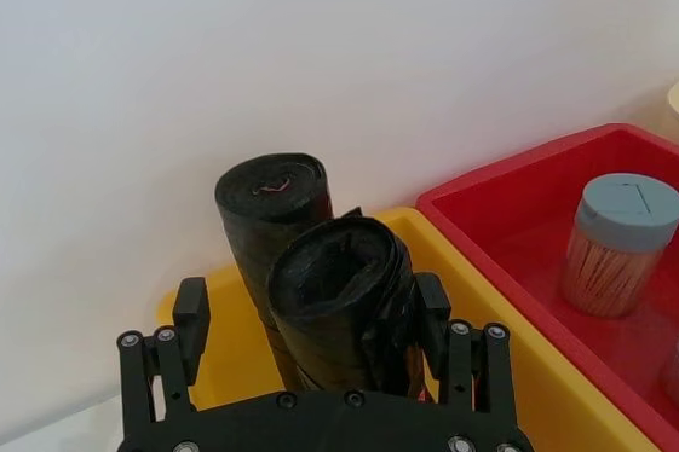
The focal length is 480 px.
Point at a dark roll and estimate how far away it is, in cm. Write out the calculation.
Location: (354, 256)
Edge pixels: (275, 317), (412, 303)
Apparent size = √((412 - 275)² + (317 - 303)²) = 138 px
True size ≈ 4.5 cm
Depth = focal length × true size / apparent size = 480 × 4.5 / 138 = 15.7 cm
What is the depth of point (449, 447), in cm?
10.3
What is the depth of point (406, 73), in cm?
29.0
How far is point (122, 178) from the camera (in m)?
0.257
